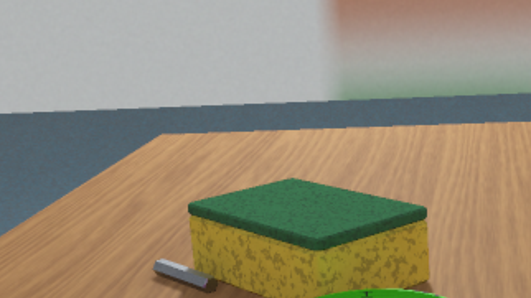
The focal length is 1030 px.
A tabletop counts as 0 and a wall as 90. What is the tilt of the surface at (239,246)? Approx. 90°
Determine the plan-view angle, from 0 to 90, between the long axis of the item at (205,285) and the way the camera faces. Approx. 37°
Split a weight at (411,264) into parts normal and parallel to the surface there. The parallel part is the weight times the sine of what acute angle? Approx. 90°
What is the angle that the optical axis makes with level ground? Approx. 11°
